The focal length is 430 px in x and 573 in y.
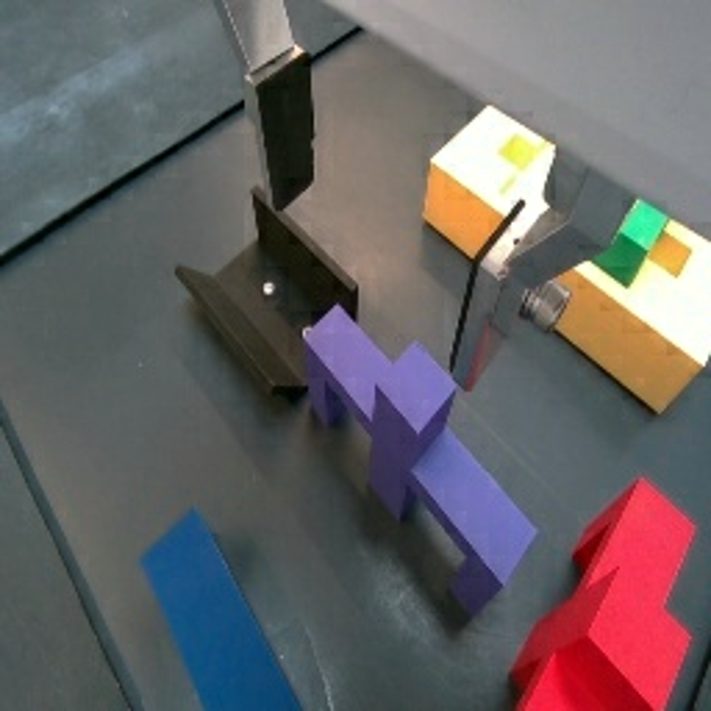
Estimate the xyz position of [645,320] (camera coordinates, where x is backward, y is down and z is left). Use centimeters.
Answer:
(-30.1, -1.8, -20.9)

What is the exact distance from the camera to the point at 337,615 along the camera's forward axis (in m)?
0.269

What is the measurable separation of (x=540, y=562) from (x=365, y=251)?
0.239 meters

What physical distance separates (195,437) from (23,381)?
0.488 ft

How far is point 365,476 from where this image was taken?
30.9 cm

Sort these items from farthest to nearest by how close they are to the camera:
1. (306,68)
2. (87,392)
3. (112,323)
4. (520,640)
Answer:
(112,323) → (87,392) → (520,640) → (306,68)

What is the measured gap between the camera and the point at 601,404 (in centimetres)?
33.5

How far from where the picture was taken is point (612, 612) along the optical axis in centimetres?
17.8

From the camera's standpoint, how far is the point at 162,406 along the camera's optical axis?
332 mm

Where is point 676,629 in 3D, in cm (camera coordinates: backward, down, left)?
(-17.6, 8.4, -13.4)

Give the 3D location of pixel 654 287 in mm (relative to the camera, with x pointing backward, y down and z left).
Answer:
(-314, -37, -224)

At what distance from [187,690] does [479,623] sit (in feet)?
0.582

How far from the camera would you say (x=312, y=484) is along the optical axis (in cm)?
30.6

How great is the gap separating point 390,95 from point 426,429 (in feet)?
1.279

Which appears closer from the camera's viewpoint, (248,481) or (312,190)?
(248,481)

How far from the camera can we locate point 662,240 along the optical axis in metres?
0.343

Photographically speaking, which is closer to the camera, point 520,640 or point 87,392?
point 520,640

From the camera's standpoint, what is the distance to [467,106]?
502 millimetres

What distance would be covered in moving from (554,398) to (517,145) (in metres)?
0.180

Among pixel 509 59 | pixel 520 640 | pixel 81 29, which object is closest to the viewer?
pixel 509 59

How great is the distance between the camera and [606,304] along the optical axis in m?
0.316

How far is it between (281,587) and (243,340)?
5.16 inches

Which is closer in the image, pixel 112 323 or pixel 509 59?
pixel 509 59
